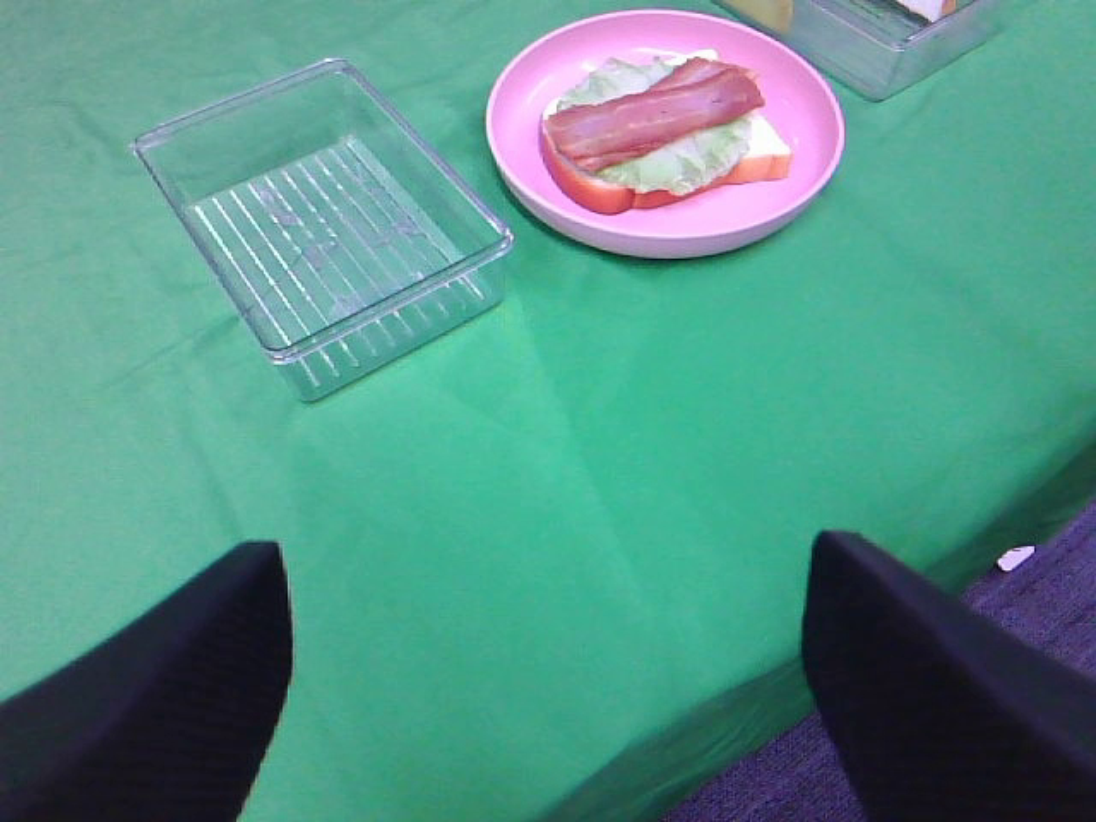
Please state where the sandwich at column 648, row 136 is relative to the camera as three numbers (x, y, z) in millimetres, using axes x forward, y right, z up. (492, 60, 138)
